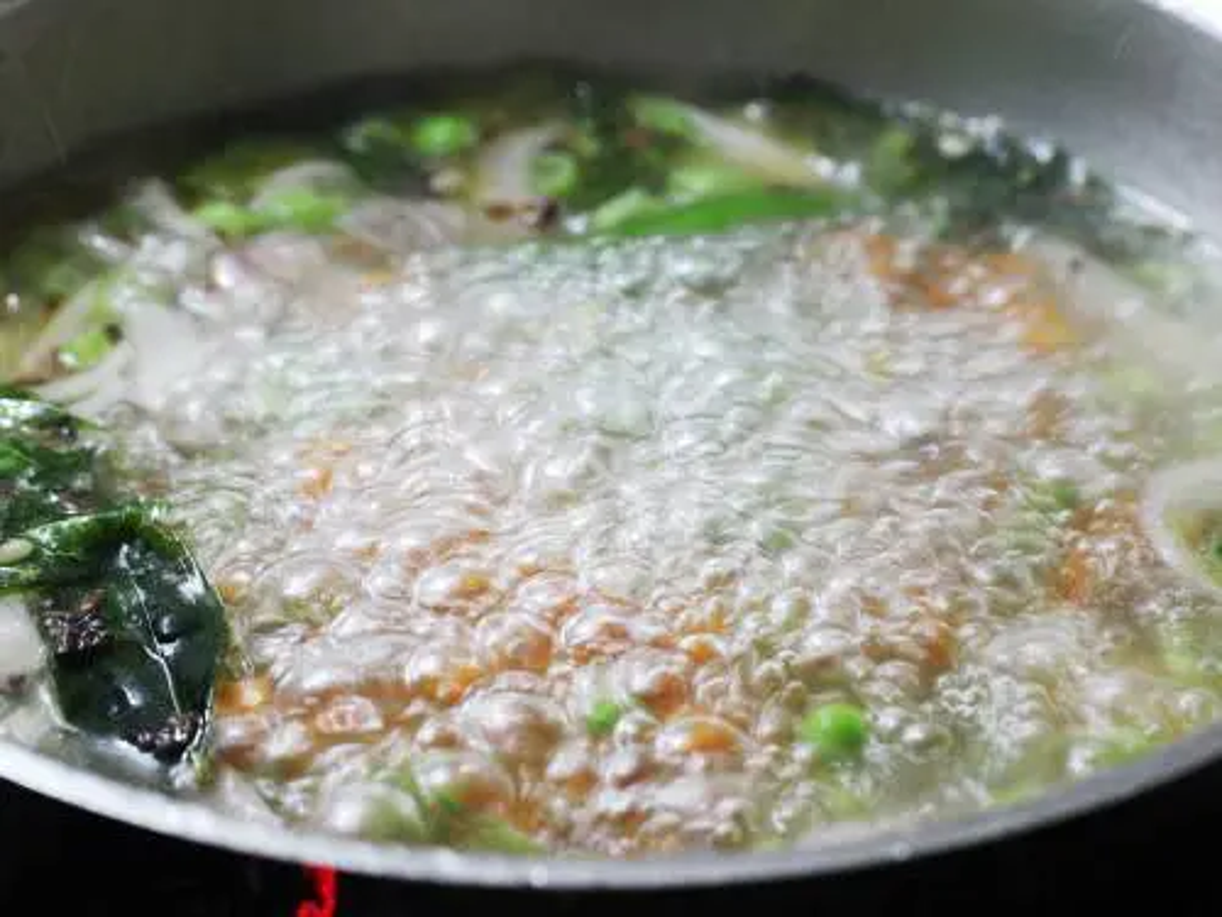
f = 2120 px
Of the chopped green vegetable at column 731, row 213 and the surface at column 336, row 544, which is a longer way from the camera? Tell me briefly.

The chopped green vegetable at column 731, row 213 is deeper.

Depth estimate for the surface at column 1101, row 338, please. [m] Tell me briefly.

I'd say 0.307 m.

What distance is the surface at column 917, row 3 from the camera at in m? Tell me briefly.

0.352 m.

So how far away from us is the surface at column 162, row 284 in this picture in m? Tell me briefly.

0.313 m or so.

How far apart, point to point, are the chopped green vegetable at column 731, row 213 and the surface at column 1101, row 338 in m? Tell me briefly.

About 0.060 m, straight-line.

